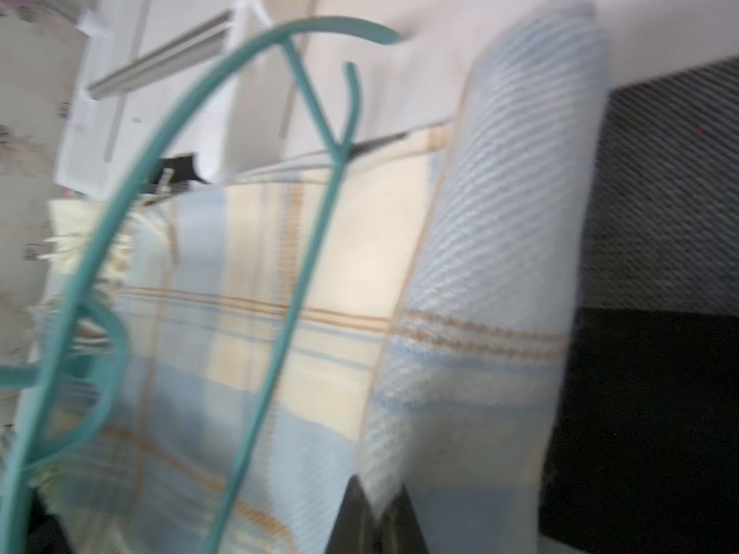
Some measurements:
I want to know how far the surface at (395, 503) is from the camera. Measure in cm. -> 7.9 centimeters
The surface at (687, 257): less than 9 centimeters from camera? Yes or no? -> no
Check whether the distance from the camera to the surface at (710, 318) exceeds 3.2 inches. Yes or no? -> yes
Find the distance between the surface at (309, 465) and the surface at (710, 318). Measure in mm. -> 153 millimeters
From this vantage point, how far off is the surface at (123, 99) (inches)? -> 19.0 inches
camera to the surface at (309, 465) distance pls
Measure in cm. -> 15.6 centimeters
